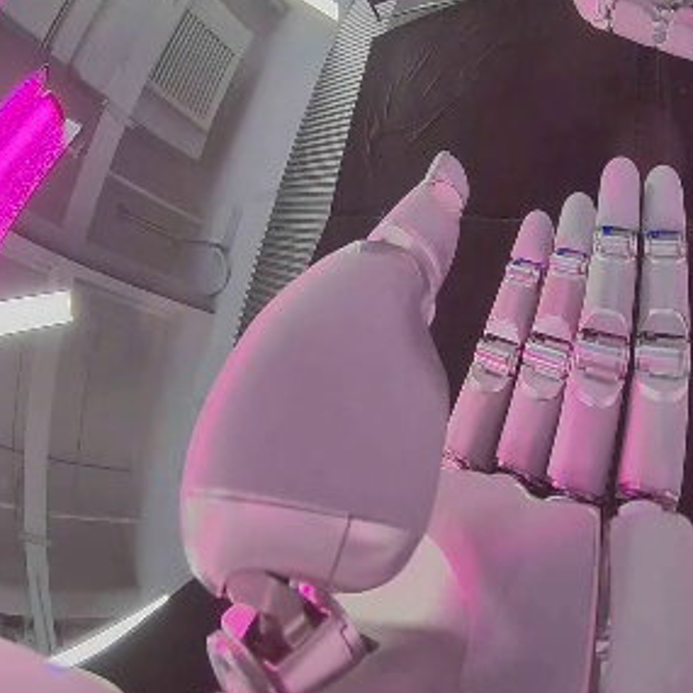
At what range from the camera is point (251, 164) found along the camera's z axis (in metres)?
1.842

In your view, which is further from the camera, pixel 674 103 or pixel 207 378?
pixel 207 378

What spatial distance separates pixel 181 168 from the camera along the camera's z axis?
1.984 metres

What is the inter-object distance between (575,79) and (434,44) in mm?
571

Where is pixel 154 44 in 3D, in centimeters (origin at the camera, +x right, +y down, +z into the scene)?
(-128.2, -137.3, 155.5)

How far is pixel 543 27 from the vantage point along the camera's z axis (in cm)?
64.0

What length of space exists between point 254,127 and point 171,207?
0.691 m

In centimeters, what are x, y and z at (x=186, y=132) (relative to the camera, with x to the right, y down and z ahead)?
(-110.6, -105.1, 189.2)

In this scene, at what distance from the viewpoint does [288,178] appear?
158.4cm

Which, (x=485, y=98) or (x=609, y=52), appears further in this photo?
(x=485, y=98)

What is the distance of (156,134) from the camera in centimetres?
181.3

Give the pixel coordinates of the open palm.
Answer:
(545,421)

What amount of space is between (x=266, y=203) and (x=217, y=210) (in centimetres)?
46.3

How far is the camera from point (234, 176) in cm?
190.5

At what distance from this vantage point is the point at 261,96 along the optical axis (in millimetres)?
1895

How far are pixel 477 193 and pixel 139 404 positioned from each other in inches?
71.38

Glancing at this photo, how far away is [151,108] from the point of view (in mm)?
1718

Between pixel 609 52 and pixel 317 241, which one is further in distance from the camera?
pixel 317 241
